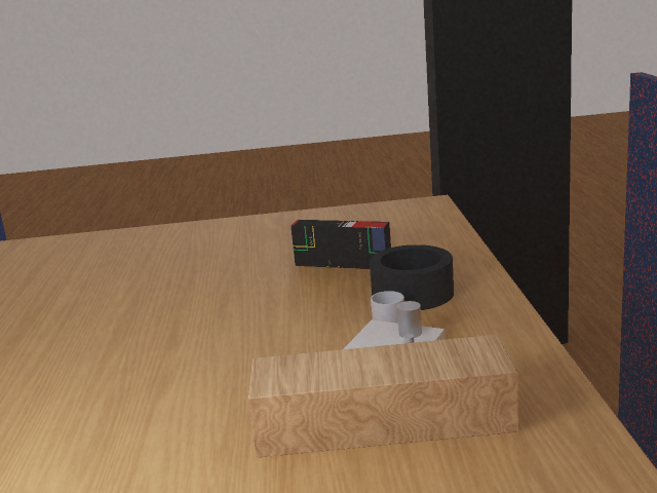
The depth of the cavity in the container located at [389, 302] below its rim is 2 centimetres.
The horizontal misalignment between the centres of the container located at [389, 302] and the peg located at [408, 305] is 7 centimetres.
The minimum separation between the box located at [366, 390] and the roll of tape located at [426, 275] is 20 centimetres.
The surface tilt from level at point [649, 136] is 90°.
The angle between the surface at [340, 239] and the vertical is 0°.
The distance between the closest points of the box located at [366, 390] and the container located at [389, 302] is 17 centimetres.
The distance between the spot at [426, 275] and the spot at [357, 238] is 17 centimetres.
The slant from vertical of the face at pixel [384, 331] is 90°.
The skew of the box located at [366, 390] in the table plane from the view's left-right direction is 2°.
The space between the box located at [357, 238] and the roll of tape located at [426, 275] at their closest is 4 centimetres.
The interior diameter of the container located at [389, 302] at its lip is 4 centimetres.
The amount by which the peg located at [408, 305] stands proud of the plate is 3 centimetres.
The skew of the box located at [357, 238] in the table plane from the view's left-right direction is 20°.
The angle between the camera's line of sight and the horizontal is 19°.
